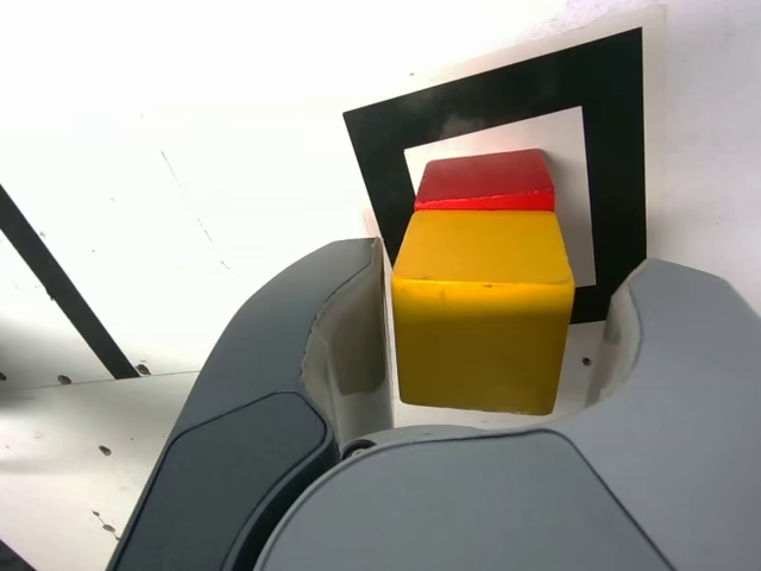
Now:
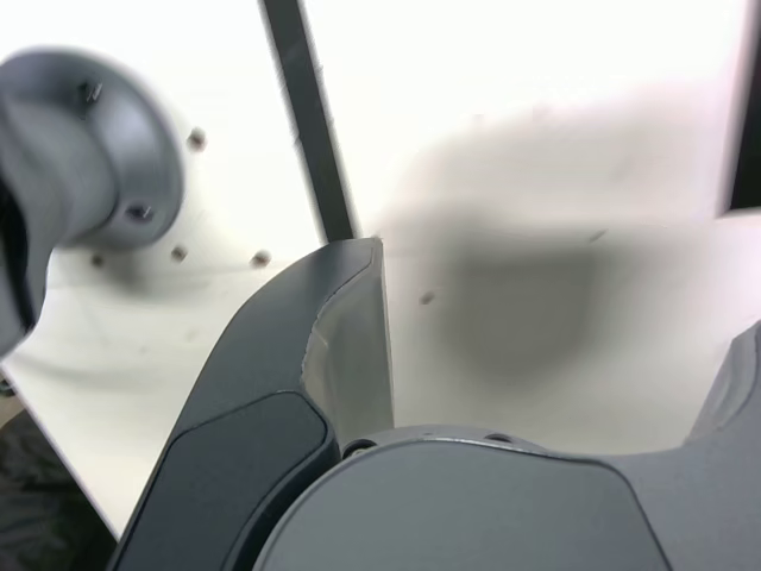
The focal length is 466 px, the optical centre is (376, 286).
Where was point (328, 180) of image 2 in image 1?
[86, 320]
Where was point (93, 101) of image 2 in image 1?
out of view
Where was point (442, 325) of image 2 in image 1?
hidden
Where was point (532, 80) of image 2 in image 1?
[207, 240]
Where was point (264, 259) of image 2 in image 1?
[67, 379]
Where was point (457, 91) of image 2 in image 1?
[152, 250]
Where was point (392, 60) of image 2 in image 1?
[91, 228]
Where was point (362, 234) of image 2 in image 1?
[131, 360]
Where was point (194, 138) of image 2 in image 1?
out of view
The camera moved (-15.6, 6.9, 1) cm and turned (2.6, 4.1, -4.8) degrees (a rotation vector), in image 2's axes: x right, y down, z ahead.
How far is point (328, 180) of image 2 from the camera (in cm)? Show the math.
Match in image 1: (86, 320)
Lens distortion: small
With the camera's turn undone = (86, 320) rotated by (-2.6, -4.1, 4.8) degrees = (34, 316)
Parallax in x = 34 - 328 = -294 px
Pixels from centre = 34 - 376 = -342 px
Depth = (focal length · move right - pixels from centre · move ahead) / parallax = (466 · (-15.6) - (-342) · 1) / (-294) = (-7269.6 - (-342)) / (-294) = -6927.6 / (-294) = 23.6 cm
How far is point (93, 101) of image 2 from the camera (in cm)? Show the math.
Match in image 1: out of view, so can't triangulate
Estimated depth ≈ 21.8 cm
